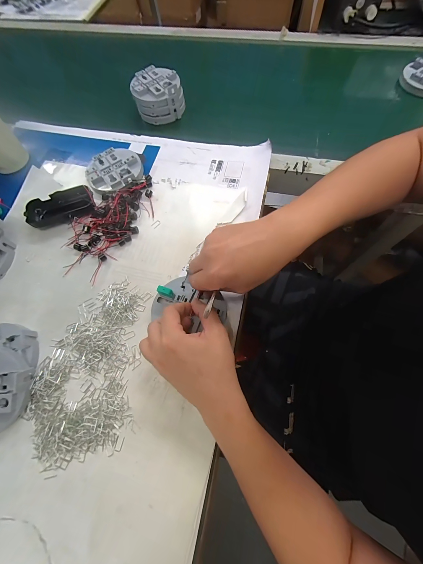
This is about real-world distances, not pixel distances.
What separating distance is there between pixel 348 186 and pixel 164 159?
0.341 metres

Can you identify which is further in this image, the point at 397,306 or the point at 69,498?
the point at 397,306

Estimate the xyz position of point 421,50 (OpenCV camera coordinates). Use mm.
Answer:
(506, -558, 541)

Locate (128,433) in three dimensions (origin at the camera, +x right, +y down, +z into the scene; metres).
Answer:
(-0.102, 0.186, 0.274)

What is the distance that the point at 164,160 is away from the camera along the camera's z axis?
0.438 m

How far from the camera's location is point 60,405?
11.37 inches

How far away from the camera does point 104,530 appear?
240mm

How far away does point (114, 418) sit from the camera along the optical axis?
281 mm

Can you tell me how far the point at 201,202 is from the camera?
400 mm

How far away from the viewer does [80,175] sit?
17.04 inches

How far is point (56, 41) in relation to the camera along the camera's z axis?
62.1cm

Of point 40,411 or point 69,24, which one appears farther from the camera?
point 69,24

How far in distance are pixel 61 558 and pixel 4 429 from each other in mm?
152

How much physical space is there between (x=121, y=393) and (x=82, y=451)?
73 millimetres

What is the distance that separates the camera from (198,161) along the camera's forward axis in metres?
0.435

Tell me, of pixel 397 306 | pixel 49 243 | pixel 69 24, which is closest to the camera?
pixel 397 306

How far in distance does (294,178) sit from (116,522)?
553mm

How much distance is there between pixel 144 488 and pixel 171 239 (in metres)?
0.328

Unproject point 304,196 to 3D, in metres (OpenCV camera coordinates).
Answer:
(0.109, -0.099, 0.261)

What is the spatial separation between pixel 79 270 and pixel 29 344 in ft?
0.403

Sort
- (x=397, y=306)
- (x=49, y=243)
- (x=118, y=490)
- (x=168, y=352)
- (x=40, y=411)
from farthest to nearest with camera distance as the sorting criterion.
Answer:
(x=49, y=243) > (x=397, y=306) > (x=40, y=411) > (x=118, y=490) > (x=168, y=352)

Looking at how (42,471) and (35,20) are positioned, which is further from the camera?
(35,20)

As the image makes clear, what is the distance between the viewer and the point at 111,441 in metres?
0.272
